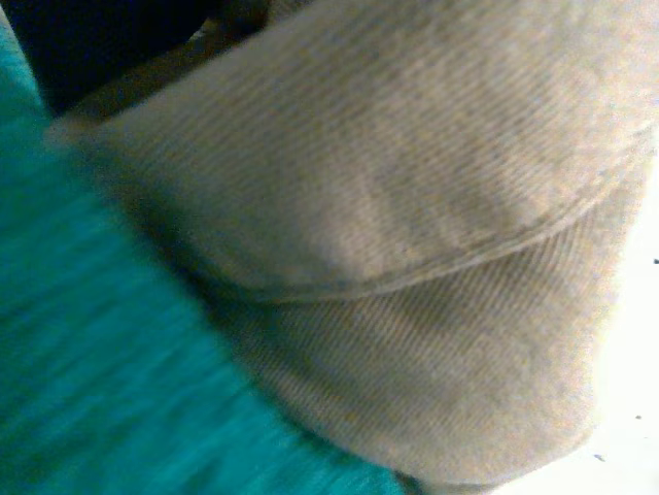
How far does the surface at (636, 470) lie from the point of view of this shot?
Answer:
0.38 m.
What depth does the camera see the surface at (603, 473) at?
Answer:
0.39 m.
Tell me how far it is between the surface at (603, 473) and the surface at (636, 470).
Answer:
0.03 m.
